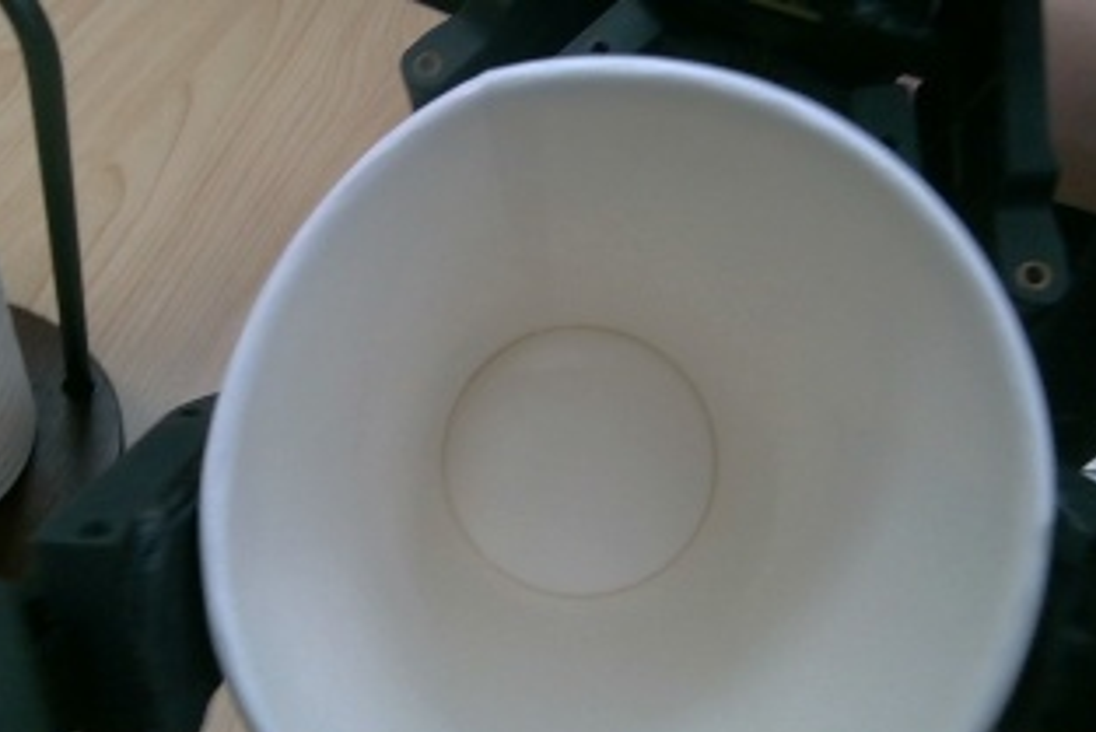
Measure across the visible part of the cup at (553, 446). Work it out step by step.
Real size ≈ 7.2 cm
Opposite edges: (208, 446), (1048, 446)
Size in pixels = 1048 - 208 = 840 px
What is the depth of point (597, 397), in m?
0.119
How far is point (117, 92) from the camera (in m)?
0.317
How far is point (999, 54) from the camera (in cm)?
12.0
